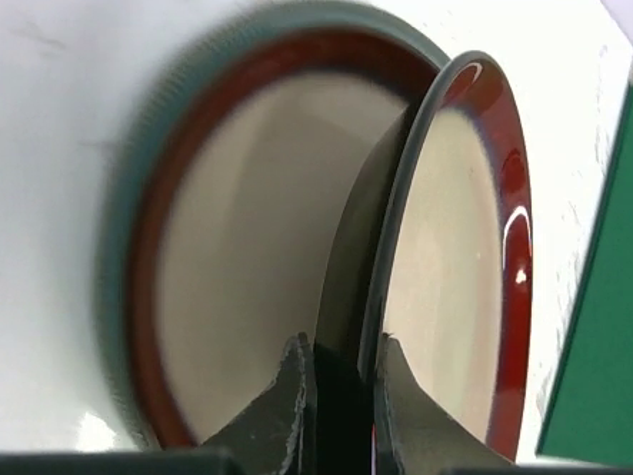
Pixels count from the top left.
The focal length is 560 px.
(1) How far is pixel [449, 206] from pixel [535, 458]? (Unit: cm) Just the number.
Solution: 25.6
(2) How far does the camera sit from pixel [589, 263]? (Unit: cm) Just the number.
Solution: 39.9
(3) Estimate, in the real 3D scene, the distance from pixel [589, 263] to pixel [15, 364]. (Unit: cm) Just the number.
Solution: 37.0
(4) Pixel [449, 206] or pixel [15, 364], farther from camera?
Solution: pixel [449, 206]
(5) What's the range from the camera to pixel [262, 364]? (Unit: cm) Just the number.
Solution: 23.3
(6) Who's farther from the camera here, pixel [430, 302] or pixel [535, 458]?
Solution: pixel [535, 458]
